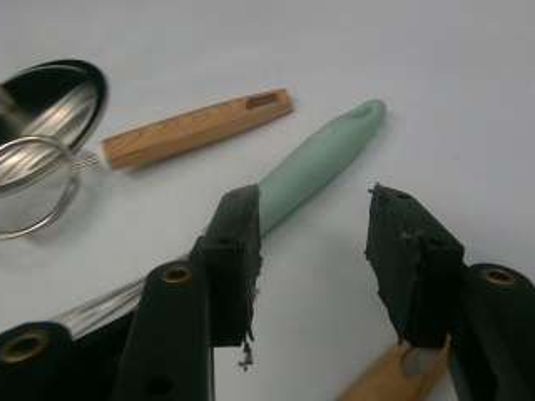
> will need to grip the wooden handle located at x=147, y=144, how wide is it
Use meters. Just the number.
0.020
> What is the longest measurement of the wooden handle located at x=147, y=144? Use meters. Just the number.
0.118
